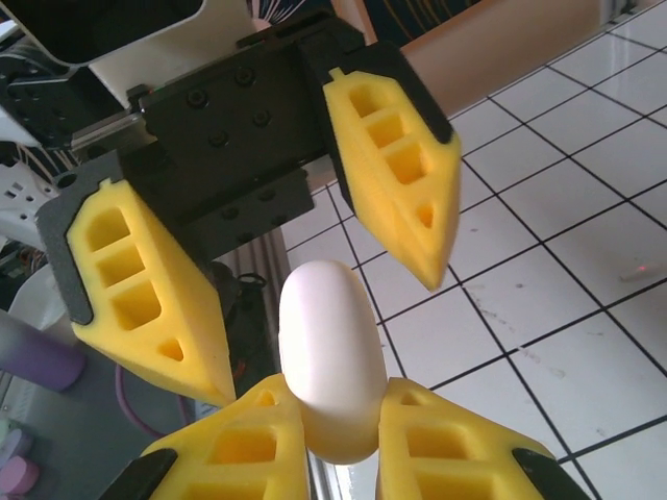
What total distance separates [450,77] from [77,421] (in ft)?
2.673

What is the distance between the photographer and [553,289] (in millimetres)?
419

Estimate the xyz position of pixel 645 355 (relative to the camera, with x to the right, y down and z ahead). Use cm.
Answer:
(26.7, 8.7, 34.7)

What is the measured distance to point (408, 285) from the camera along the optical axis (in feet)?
1.646

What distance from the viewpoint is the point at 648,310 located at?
36.8 cm

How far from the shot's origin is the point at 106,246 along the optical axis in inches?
4.16

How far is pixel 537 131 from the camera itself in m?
0.570

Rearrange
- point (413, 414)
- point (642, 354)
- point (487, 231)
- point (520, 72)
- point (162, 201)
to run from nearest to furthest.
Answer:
point (413, 414) → point (162, 201) → point (642, 354) → point (487, 231) → point (520, 72)

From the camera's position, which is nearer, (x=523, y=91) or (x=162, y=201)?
(x=162, y=201)

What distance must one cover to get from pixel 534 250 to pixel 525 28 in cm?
45.6

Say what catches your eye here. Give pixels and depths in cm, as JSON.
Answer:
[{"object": "smooth white charging case", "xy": [328, 359], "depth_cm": 7.9}]

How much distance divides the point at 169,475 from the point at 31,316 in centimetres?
94.7

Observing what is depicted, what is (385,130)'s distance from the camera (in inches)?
4.59

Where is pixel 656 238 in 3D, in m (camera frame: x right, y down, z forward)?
(0.322, -0.016, 0.406)

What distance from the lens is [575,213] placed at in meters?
0.463

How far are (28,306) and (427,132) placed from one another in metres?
0.953

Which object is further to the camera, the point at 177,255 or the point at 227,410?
the point at 177,255

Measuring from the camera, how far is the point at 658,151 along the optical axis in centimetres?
46.6
